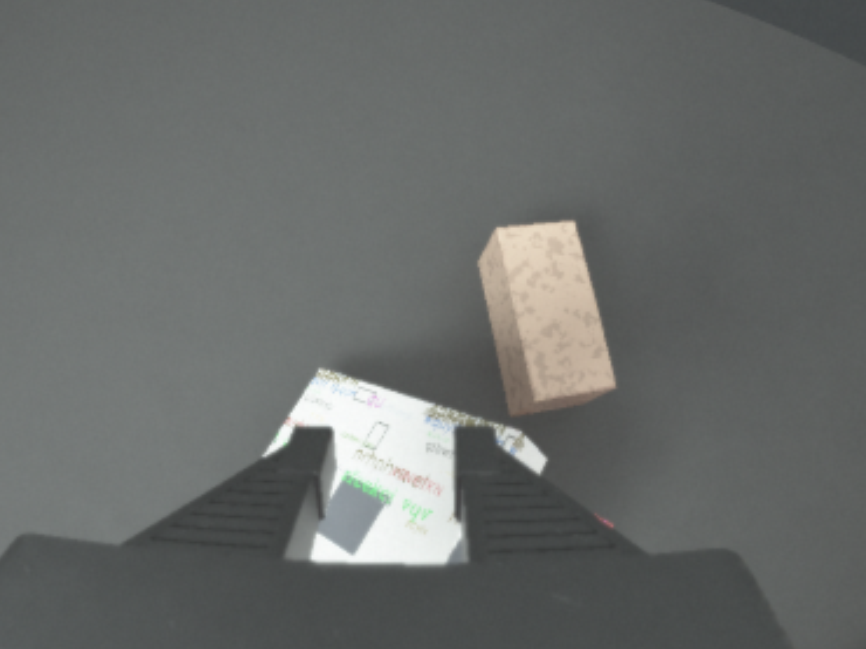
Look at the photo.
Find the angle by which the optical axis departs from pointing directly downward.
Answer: 19 degrees
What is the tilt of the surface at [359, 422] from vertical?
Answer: 42 degrees
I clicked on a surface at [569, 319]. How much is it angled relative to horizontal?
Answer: 0 degrees
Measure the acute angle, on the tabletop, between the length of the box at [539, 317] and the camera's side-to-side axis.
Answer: 80 degrees
